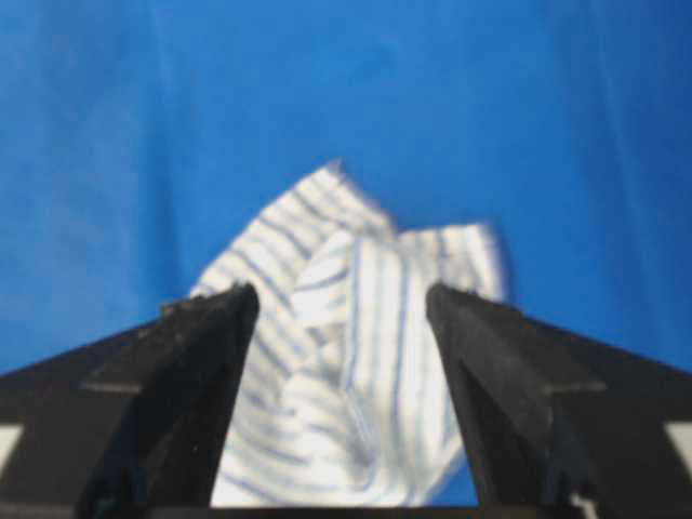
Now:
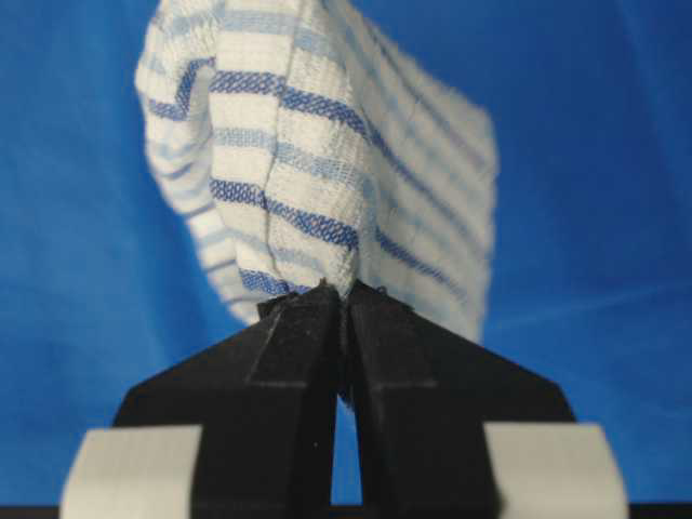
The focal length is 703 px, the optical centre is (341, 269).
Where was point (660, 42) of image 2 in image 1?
[660, 182]
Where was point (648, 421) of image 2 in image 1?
out of view
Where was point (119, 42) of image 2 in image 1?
[154, 116]
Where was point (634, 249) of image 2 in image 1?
hidden
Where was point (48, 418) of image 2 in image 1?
hidden
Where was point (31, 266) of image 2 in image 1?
[37, 313]
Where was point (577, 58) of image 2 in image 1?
[580, 187]
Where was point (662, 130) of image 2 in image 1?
[653, 264]
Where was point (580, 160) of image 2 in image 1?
[571, 282]
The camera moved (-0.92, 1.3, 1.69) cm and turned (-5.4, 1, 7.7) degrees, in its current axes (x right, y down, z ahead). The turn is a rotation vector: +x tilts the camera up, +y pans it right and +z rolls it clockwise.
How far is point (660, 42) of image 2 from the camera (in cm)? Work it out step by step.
In image 1: (660, 182)
Lens distortion: small
Without the rotation = (660, 182) rotated by (5.4, -1, -7.7) degrees = (632, 73)
Disparity in y = 73 - 42 = 31 px
Pixels from centre = 73 - 269 = -196 px
Depth = (focal length × move down - pixels from centre × move ahead) / disparity = (703 × 1.3 - (-196) × 1.69) / 31 = (913.9 - (-331.24)) / 31 = 1245.14 / 31 = 40.2 cm
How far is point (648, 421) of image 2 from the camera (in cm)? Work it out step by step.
In image 1: out of view, so can't triangulate
Depth by eye ≈ 38.7 cm
